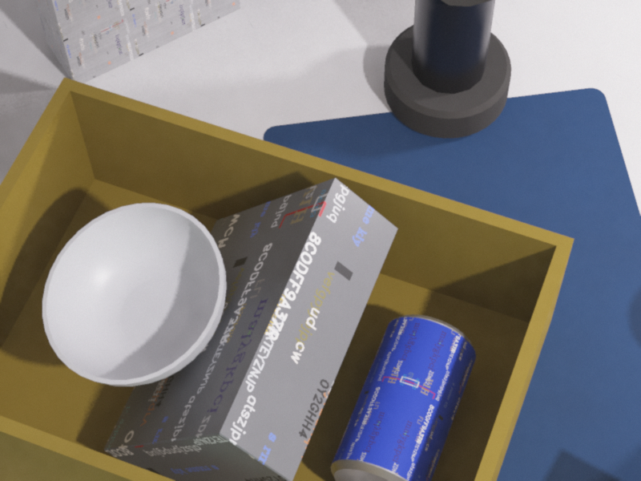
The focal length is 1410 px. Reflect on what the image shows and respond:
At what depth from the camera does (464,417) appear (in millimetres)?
1002

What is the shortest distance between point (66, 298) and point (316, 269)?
0.18 m

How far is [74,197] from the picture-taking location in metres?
1.08

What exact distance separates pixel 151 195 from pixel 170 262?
0.14m

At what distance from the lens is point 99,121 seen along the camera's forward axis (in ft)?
3.37

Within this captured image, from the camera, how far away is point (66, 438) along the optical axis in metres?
1.00

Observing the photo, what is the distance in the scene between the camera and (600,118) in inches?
44.65

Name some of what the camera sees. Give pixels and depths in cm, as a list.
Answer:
- box [264,342]: 87.0 cm
- bowl [135,295]: 97.0 cm

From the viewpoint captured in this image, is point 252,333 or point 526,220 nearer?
point 252,333

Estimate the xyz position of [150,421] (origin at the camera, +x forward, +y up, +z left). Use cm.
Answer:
(92.2, -11.8, 11.2)

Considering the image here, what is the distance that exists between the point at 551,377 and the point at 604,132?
0.732ft

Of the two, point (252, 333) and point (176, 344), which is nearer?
point (252, 333)

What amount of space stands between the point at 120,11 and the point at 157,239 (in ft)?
0.78

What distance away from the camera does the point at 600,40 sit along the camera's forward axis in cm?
117.4

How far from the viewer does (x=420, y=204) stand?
0.96 metres

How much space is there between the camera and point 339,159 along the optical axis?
1.12 metres

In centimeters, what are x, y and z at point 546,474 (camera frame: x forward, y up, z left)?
(98.3, -16.3, -15.8)

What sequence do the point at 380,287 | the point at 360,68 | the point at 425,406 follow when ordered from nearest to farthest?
the point at 425,406, the point at 380,287, the point at 360,68
